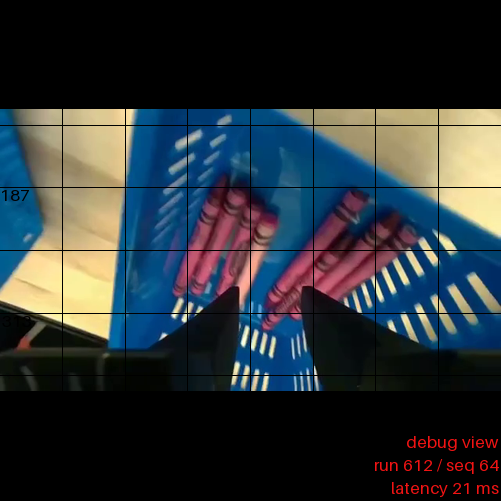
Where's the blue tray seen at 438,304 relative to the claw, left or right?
right
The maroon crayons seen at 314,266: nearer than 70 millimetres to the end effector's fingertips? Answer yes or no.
yes
